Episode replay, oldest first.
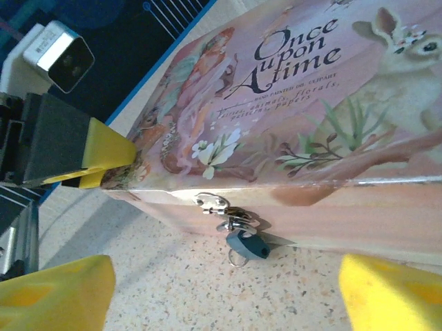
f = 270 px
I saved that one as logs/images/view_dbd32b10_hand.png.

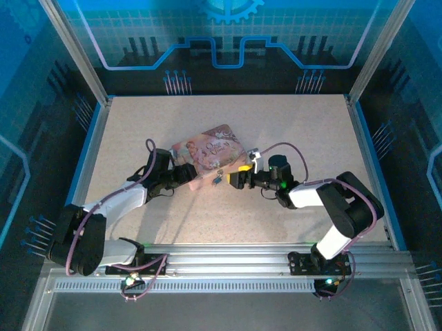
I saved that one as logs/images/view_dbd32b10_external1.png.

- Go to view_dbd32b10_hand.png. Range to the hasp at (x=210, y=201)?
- Roughly 0.142 metres
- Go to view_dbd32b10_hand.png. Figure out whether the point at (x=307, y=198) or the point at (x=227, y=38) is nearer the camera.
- The point at (x=307, y=198)
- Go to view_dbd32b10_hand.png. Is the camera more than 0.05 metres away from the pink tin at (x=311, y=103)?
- Yes
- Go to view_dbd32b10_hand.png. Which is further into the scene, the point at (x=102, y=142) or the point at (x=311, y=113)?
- The point at (x=102, y=142)
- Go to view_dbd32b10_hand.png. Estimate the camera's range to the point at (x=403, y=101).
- Roughly 0.096 metres
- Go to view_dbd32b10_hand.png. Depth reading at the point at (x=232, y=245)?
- Roughly 0.180 metres
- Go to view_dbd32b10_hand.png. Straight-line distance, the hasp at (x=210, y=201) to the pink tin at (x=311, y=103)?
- Roughly 0.069 metres
